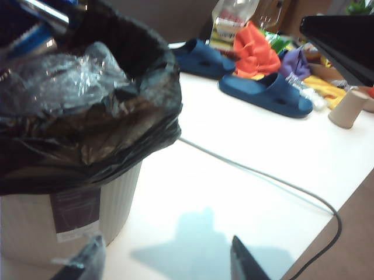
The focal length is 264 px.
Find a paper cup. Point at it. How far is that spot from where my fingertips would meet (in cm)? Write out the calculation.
Where the fingertips would meet: pixel (166, 246), depth ≈ 9.5 cm
Paper cup: pixel (348, 107), depth ≈ 75.6 cm
Ahead = object depth - fingertip depth = 75.6 - 9.5 = 66.1 cm
Right of the fingertips ≈ 45.3 cm
Down from the fingertips ≈ -13.2 cm
Straight-line distance = √(ahead² + right² + down²) = √(66.1² + 45.3² + (-13.2)²) = 81.2 cm
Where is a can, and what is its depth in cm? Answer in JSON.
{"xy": [35, 215], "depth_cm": 24.2}
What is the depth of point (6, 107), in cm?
19.4
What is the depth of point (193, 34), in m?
0.949
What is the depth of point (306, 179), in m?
0.573
